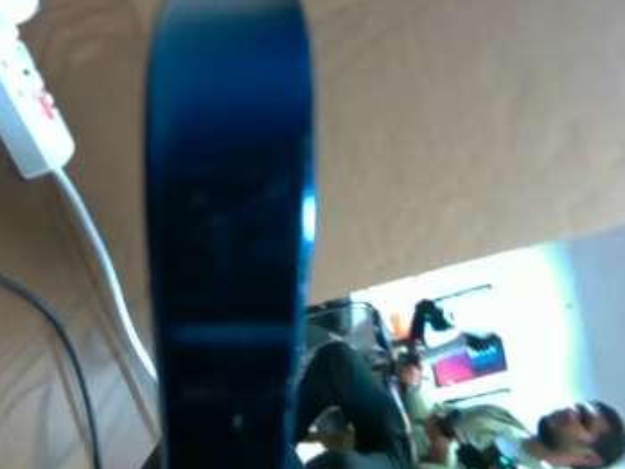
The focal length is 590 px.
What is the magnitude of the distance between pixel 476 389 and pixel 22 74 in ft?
9.82

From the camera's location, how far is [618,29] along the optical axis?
0.77 meters

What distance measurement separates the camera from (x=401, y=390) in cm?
221.7

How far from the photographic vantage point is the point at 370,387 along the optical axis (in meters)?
2.11

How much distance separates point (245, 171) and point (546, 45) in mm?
821

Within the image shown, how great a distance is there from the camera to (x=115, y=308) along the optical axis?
0.48m

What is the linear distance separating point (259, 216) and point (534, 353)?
3.63 metres

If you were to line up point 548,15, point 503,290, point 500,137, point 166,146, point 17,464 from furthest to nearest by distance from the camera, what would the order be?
point 503,290, point 500,137, point 548,15, point 17,464, point 166,146

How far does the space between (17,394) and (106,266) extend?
0.14m

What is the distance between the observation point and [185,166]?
0.05 m

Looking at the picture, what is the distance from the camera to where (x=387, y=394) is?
214.4 cm

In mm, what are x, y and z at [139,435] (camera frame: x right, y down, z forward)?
(-142, 164, 458)

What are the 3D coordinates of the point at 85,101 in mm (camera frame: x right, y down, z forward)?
(-221, -130, 546)

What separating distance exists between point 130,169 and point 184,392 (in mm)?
580

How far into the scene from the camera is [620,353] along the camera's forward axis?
3391 millimetres

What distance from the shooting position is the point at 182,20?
0.05 meters

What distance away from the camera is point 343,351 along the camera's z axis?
2144mm

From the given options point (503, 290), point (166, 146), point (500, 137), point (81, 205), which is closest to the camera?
point (166, 146)

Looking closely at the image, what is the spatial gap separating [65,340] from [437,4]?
0.61 metres

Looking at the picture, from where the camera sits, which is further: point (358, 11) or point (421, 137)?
point (421, 137)

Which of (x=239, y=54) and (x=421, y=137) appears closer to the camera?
(x=239, y=54)

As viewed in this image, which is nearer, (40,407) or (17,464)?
(17,464)

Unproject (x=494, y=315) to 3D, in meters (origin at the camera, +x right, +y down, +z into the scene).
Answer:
(0.985, 0.448, 3.368)
